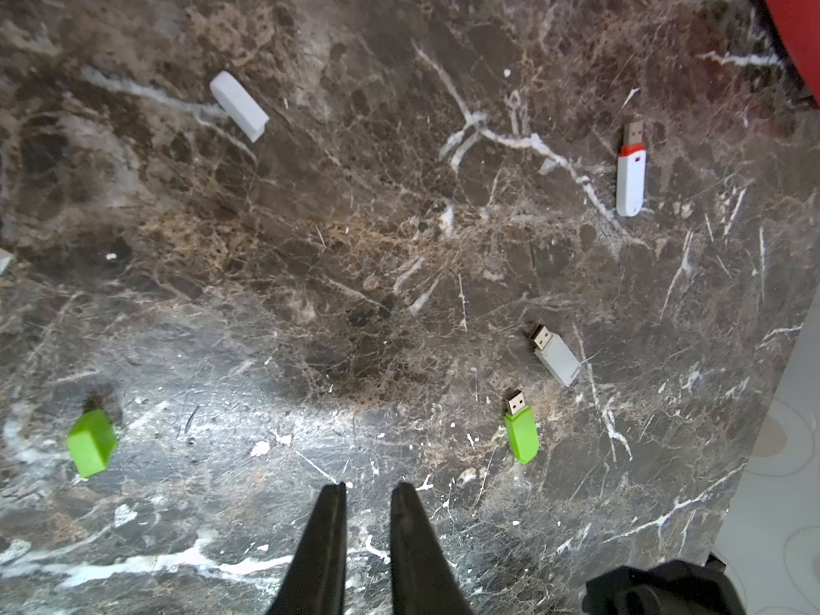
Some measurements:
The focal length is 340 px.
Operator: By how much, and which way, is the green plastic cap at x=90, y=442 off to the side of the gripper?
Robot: 10.3 centimeters to the left, more or less.
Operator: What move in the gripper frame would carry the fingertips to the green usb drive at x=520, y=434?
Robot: In the gripper's frame, the offset from the fingertips to the green usb drive at x=520, y=434 is 10.7 centimeters to the right, 9.3 centimeters down and 11.3 centimeters forward.
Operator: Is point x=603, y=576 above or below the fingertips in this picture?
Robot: In the picture, point x=603, y=576 is below the fingertips.
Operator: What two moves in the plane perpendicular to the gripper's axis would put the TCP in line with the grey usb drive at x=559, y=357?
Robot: To center the grey usb drive at x=559, y=357 on the tool axis, the gripper moves 13.2 centimeters to the right and 4.7 centimeters down.
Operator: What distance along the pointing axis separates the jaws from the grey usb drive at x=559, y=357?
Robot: 13.4 centimeters or so.
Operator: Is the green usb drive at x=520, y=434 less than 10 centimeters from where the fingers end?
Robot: no
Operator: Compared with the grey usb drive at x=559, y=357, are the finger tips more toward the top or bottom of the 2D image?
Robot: The finger tips are closer to the bottom edge than the grey usb drive at x=559, y=357.
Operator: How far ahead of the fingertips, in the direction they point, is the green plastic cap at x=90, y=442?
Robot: Approximately 3.1 centimeters.
